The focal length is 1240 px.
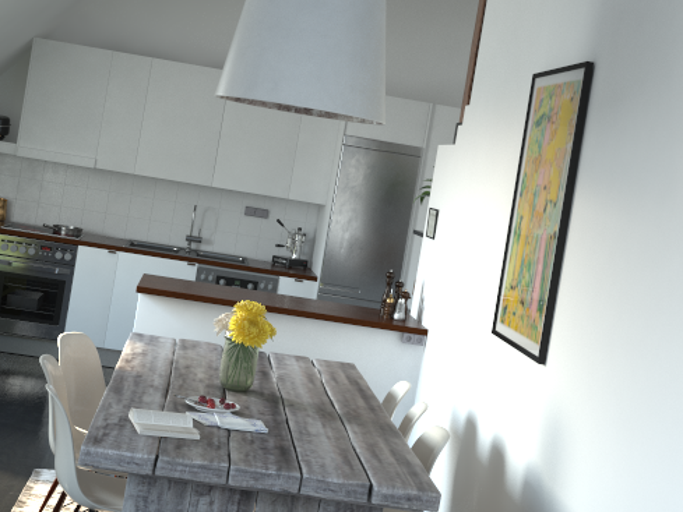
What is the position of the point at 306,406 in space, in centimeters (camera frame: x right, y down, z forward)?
(-14, 60, 498)

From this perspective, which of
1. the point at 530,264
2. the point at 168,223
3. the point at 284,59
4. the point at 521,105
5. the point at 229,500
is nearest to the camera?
the point at 229,500

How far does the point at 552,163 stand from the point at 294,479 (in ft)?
6.04

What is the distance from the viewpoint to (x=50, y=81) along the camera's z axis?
9.36 m

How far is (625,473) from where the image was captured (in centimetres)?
381

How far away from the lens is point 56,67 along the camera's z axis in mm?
9359

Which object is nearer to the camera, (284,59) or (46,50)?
(284,59)

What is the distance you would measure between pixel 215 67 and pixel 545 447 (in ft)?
19.8

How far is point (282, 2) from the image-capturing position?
15.4 ft

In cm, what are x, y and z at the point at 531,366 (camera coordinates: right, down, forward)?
(76, 44, 498)

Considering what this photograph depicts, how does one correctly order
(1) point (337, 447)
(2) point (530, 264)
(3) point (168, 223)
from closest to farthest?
(1) point (337, 447) → (2) point (530, 264) → (3) point (168, 223)

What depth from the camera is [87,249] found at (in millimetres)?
9223

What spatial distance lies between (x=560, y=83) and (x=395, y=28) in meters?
5.17

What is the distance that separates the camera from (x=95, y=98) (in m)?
9.41

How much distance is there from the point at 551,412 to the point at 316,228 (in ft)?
18.5

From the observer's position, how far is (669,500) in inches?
136

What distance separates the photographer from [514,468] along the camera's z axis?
197 inches

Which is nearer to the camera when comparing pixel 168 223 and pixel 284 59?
pixel 284 59

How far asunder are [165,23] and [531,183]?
5.33 meters

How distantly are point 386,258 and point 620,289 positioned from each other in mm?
5384

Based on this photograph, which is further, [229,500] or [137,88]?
[137,88]

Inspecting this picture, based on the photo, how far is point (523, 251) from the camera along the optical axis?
5260 millimetres

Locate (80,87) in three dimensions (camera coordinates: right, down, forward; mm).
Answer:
(-1987, -1287, 9394)
